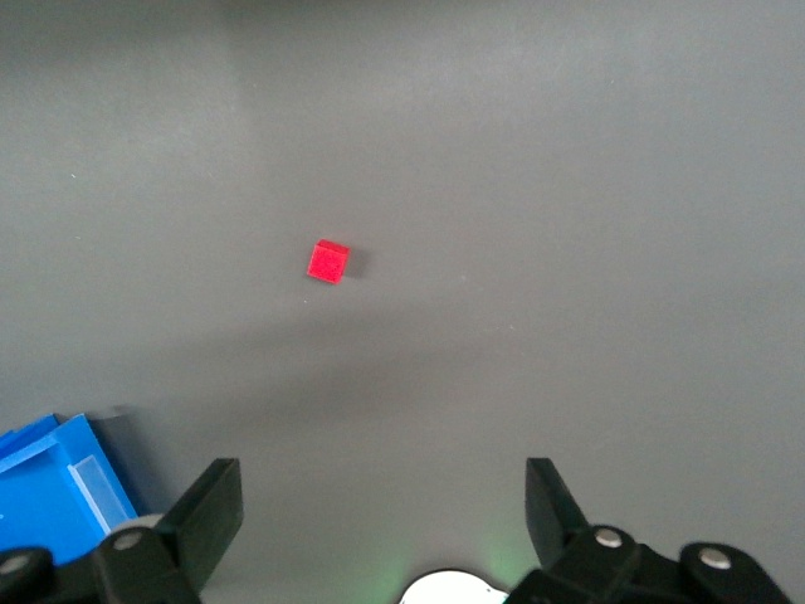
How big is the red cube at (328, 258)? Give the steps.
Physical span ≈ 4.4 cm
Opposite edges: (322, 280), (334, 243)
Span in pixels = √((334 − 322)² + (280 − 243)²) = 39 px
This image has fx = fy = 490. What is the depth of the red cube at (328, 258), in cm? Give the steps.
Depth = focal length × physical span / span in pixels = 490 × 4.4 / 39 = 55.3 cm
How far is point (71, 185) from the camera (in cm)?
54.2
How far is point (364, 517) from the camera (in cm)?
66.8
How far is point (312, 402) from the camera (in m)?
0.618
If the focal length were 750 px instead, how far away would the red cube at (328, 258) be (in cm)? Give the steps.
Depth = focal length × physical span / span in pixels = 750 × 4.4 / 39 = 84.6 cm
